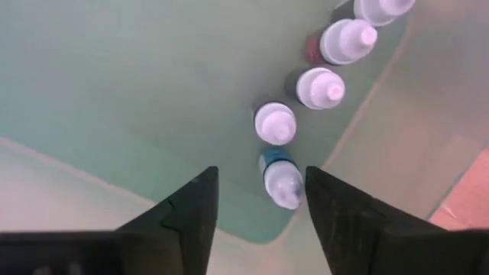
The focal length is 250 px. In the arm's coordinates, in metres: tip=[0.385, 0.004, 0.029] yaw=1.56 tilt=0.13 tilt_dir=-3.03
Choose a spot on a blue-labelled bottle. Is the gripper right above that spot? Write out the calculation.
Blue-labelled bottle: at (282, 179)
Going straight down, the gripper lands at: (268, 178)
Gap right in the image ≈ 0.006 m
Gap up in the image ≈ 0.001 m
Image right, in the arm's axes = (cos(yaw), sin(yaw)) = (cos(1.56), sin(1.56)) = (0.011, 1.000)
Image up, in the arm's axes = (-sin(yaw), cos(yaw)) = (-1.000, 0.011)
Move = gap right × image right + gap up × image up = 0.006 × (0.011, 1.000) + 0.001 × (-1.000, 0.011) = (-0.001, 0.006) m
Goal = tip + move = (0.385, 0.004) + (-0.001, 0.006) = (0.384, 0.010) m
Distance to move = √((-0.001)² + 0.006²) = 0.006 m
Lined up (within 0.02 m)? 0.006 < 0.02, so yes
